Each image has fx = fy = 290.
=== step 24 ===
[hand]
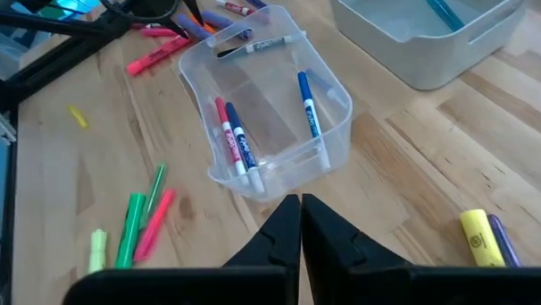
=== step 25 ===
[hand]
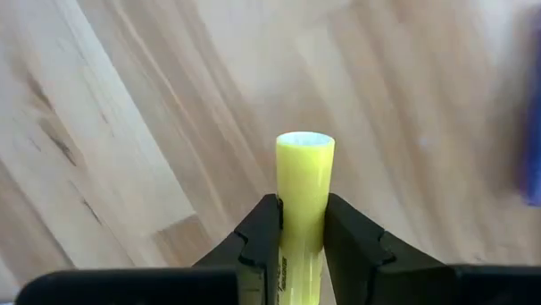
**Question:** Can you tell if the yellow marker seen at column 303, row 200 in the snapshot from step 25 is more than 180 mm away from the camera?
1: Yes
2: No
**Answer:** 2

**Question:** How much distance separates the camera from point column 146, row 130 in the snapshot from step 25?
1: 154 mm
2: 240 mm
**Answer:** 1

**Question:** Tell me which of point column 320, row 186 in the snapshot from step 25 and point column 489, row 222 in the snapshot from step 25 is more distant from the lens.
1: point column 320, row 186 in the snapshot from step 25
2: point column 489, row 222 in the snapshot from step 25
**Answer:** 2

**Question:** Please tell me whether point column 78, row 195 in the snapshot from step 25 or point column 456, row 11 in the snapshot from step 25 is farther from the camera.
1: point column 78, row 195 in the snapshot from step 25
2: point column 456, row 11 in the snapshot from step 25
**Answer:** 1

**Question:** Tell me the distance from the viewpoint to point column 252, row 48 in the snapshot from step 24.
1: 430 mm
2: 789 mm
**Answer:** 1

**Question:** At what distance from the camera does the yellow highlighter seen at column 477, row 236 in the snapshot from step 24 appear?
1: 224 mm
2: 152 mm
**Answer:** 1

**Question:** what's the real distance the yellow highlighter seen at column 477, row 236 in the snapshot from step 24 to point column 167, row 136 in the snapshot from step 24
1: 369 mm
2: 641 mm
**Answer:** 1

